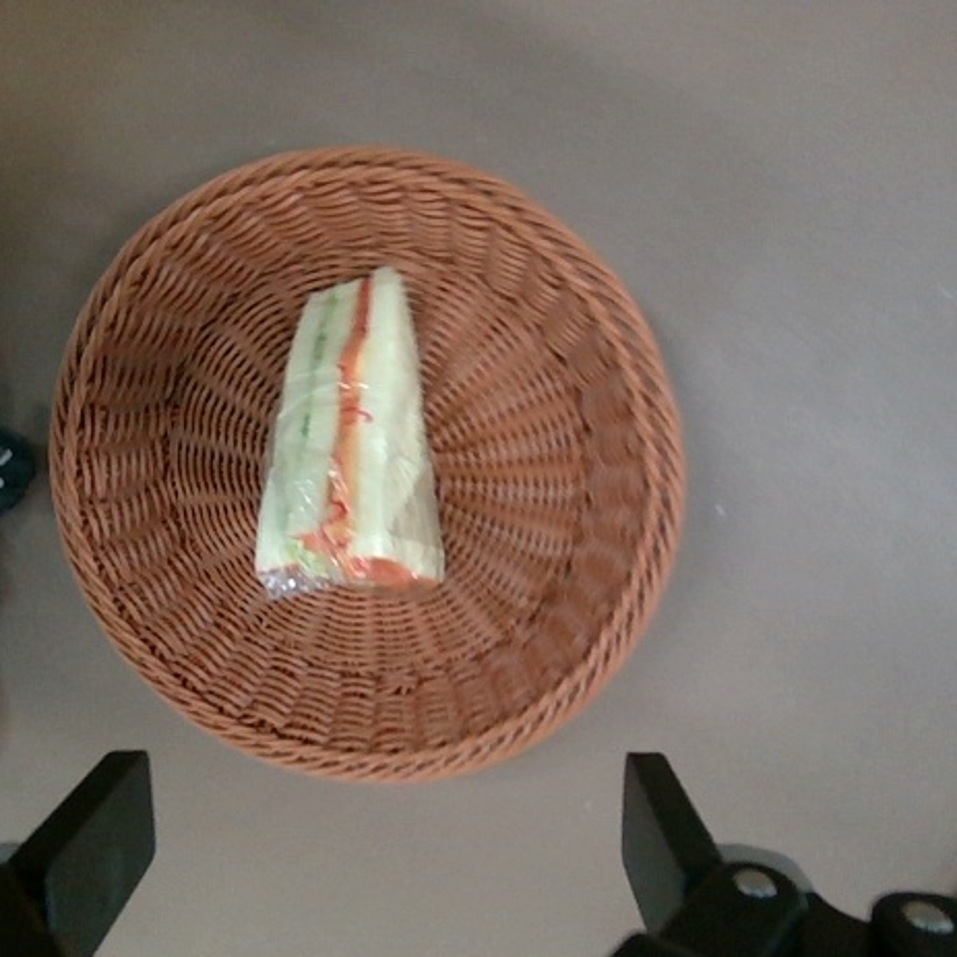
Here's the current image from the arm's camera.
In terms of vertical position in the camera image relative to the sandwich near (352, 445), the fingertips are further down.
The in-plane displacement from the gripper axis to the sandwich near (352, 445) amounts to 26 millimetres left and 51 millimetres up.
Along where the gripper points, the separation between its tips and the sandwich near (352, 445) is 159 millimetres.
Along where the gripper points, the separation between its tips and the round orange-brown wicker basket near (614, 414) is 206 millimetres.
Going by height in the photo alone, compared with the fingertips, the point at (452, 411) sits higher.
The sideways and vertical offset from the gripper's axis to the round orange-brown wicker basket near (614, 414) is 85 millimetres right and 60 millimetres up.
